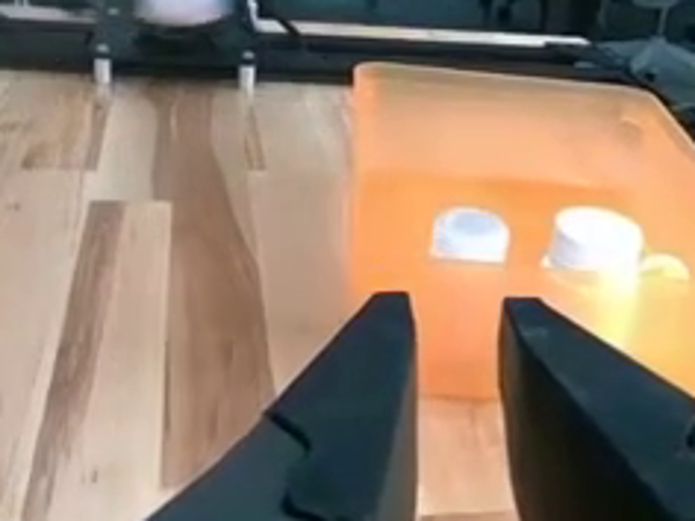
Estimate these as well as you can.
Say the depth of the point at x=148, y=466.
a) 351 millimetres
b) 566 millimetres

a) 351 millimetres

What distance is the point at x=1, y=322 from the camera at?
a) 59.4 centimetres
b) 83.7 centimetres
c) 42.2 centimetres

c) 42.2 centimetres

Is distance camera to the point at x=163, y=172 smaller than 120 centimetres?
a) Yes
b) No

a) Yes

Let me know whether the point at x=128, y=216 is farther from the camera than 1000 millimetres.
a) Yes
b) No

b) No

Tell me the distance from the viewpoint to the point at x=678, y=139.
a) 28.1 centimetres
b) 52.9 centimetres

b) 52.9 centimetres

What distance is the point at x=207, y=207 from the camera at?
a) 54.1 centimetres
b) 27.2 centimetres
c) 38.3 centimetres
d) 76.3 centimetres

a) 54.1 centimetres

